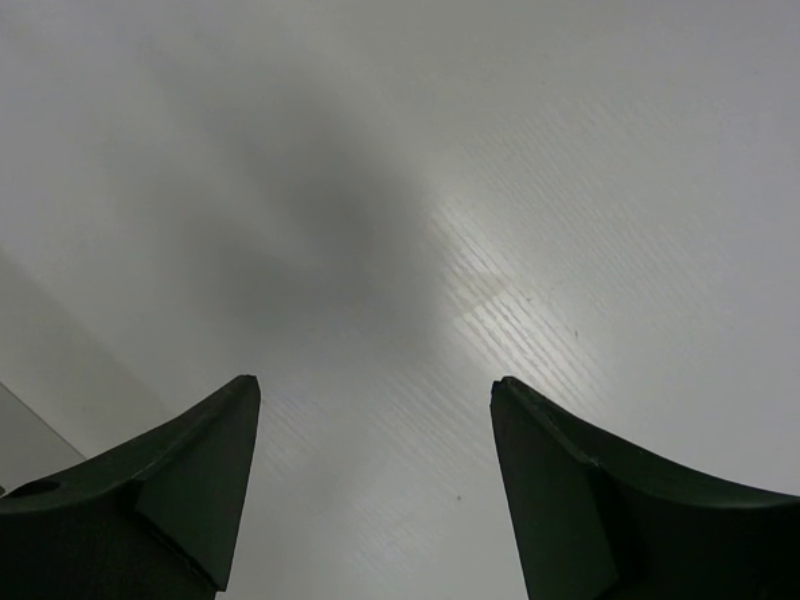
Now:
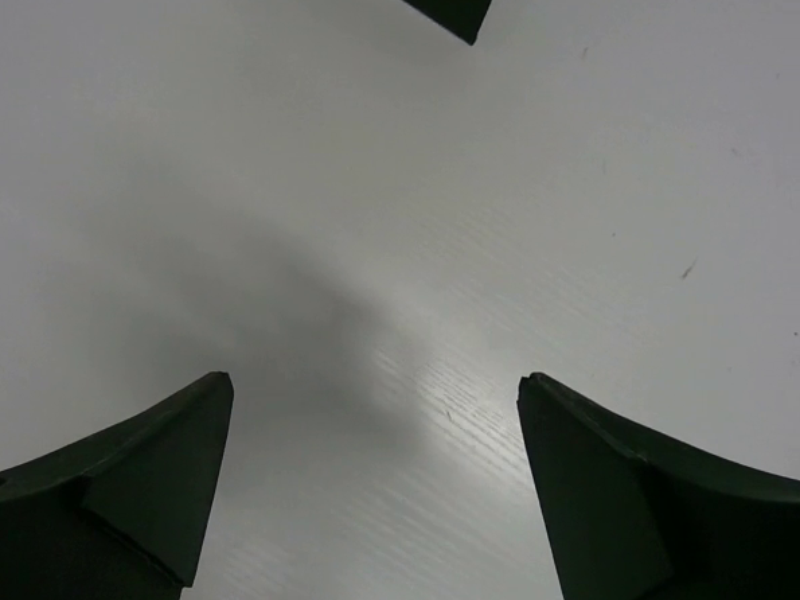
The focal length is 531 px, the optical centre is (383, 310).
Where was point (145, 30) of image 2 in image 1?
out of view
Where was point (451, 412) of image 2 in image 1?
[578, 332]
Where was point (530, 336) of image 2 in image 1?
[679, 275]
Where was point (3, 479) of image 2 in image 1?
on the gripper
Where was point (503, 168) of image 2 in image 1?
[708, 87]
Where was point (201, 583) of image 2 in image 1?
[308, 433]
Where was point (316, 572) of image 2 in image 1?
[414, 448]
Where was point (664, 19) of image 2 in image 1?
out of view
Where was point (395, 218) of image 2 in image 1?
[576, 120]
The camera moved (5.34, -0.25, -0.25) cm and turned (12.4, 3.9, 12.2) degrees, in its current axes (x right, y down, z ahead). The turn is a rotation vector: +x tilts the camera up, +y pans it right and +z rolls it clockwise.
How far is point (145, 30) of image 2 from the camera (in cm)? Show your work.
In image 1: out of view, so can't triangulate
Depth by eye ≈ 27.6 cm
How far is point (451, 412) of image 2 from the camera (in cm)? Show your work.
In image 1: (578, 332)
Lens distortion: small
With the camera's turn undone = (578, 332) rotated by (-12.4, -3.9, -12.2) degrees = (555, 409)
Shift in x = 555 - 451 = 104 px
Pixels from centre = 555 - 383 = 172 px
Depth = (focal length × move right - pixels from centre × move ahead) / shift = (531 × 5.34 - 172 × (-0.25)) / 104 = (2835.54 - (-43)) / 104 = 2878.54 / 104 = 27.7 cm
